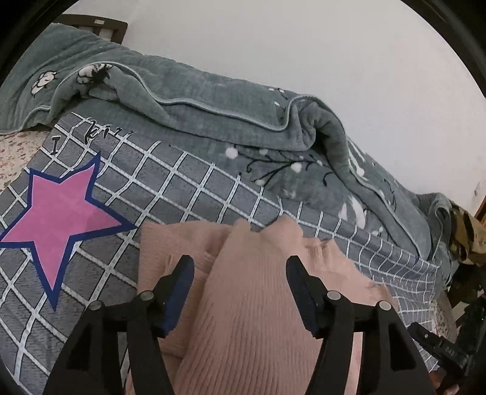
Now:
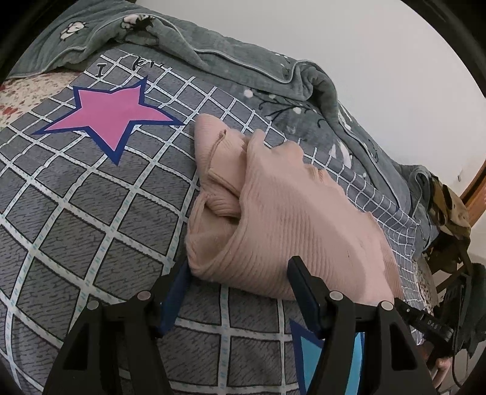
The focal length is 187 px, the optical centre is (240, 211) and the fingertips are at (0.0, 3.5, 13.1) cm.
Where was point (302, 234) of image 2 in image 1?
out of view
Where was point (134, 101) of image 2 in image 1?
[81, 196]
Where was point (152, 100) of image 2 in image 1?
[101, 191]
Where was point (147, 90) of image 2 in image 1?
[101, 171]
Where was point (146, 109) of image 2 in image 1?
[91, 211]
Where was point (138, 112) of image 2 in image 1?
[81, 217]
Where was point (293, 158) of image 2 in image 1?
[288, 243]
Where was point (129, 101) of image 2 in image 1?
[75, 197]
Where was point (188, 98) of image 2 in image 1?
[150, 177]
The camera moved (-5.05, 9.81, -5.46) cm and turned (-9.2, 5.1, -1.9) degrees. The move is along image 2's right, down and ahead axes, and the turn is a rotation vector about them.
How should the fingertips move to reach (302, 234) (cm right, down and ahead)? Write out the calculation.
Match in image 1: out of view, so can't triangulate
Estimated depth ≈ 13.6 cm
Right of the camera ≈ 4.7 cm
Down from the camera ≈ 1.7 cm
Offset = (right, down, depth) - fingertips = (4.7, 1.7, 13.6) - (0.0, 3.5, 13.1) = (4.7, -1.8, 0.5) cm
If I closed now, would that point be between the fingertips? maybe
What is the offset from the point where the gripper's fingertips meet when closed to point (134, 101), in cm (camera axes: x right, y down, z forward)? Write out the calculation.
Match in image 1: (81, 196)
Lens distortion: too large to triangulate
Estimated depth ≈ 18.6 cm
Right of the camera ≈ -13.9 cm
Down from the camera ≈ -14.5 cm
Offset = (right, down, depth) - fingertips = (-13.9, -14.5, 18.6) - (0.0, 3.5, 13.1) = (-13.9, -18.0, 5.5) cm
If I closed now, would that point be between the fingertips? no
